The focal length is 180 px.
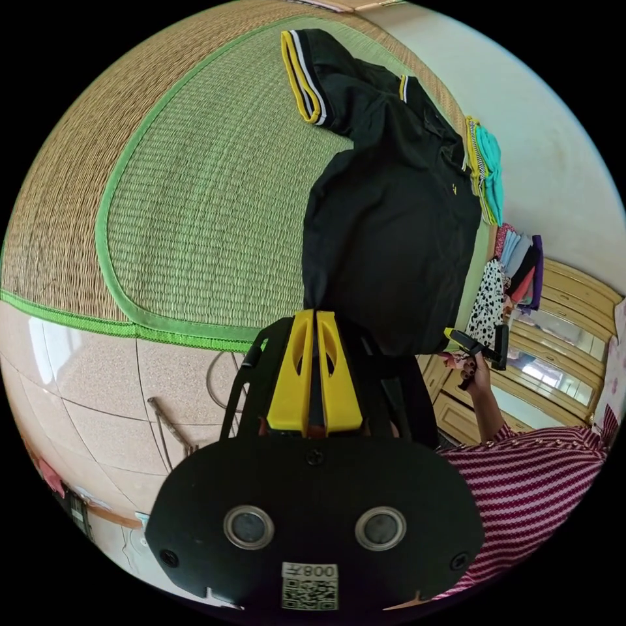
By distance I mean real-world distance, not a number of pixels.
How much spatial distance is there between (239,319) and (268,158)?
0.22 m

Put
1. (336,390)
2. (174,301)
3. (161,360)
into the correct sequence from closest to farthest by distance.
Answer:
(336,390) → (174,301) → (161,360)

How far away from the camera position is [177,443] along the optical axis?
2.804 feet

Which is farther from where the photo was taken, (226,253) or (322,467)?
(226,253)

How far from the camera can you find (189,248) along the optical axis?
0.17 meters

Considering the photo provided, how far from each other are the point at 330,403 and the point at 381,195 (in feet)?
1.11

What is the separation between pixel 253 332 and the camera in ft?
0.77

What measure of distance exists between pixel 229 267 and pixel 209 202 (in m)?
0.08

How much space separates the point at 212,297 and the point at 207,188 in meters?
0.13

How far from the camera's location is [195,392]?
0.87 metres

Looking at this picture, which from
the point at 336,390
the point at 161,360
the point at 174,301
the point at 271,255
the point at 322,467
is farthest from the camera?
the point at 161,360

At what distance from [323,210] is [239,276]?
0.15 meters

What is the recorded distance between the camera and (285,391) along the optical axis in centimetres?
7.2

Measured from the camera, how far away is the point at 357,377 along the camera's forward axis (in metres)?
0.08

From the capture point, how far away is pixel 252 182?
18.4cm

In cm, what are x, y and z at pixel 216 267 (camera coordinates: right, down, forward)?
(-11.9, -5.9, 19.3)

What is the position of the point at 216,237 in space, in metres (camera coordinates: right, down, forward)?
(-0.118, -0.093, 0.184)

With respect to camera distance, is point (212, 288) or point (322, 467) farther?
point (212, 288)

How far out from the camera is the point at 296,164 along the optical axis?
0.662 feet

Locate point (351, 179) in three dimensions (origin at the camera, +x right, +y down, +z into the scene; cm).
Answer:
(5.5, -21.9, 24.1)

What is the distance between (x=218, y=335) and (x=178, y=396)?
3.295 feet

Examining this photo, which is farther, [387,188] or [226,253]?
[387,188]

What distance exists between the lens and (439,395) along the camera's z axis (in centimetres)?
168.3
